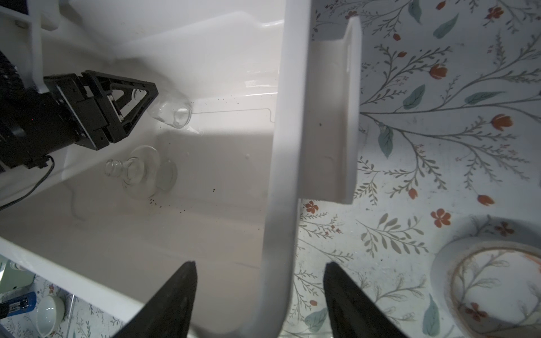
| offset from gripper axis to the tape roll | right 20.5 cm, down 9.5 cm |
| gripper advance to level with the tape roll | 3.6 cm |
